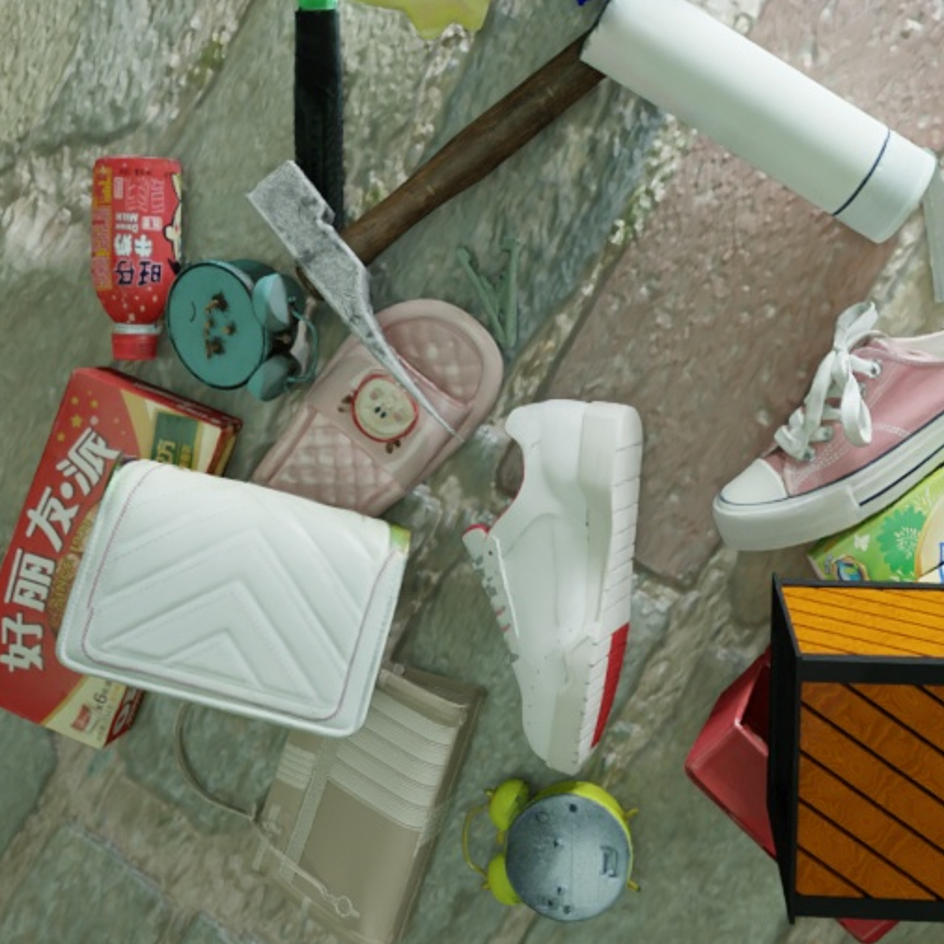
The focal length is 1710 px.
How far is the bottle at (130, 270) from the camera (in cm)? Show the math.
Edge pixels: (136, 157), (136, 361)
True size parallel to the image plane ≈ 13.9 cm
Size in the image = 361 − 157 = 204 px
Distance from the camera = focal length × true size / size in the image = 1710 × 13.9 / 204 = 116.5 cm
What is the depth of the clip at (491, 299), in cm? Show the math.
Edge pixels: (500, 248), (516, 352)
True size parallel to the image plane ≈ 7.1 cm
Size in the image = √((516 − 500)² + (352 − 248)²) = 105 px
Distance from the camera = focal length × true size / size in the image = 1710 × 7.1 / 105 = 115.6 cm
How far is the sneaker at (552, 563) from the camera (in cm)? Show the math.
Edge pixels: (576, 401), (550, 769)
True size parallel to the image plane ≈ 23.9 cm
Size in the image = √((576 − 550)² + (769 − 401)²) = 369 px
Distance from the camera = focal length × true size / size in the image = 1710 × 23.9 / 369 = 110.8 cm
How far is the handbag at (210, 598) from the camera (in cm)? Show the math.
Edge pixels: (78, 560), (387, 641)
True size parallel to the image plane ≈ 20.3 cm
Size in the image = √((387 − 78)² + (641 − 560)²) = 319 px
Distance from the camera = focal length × true size / size in the image = 1710 × 20.3 / 319 = 108.8 cm
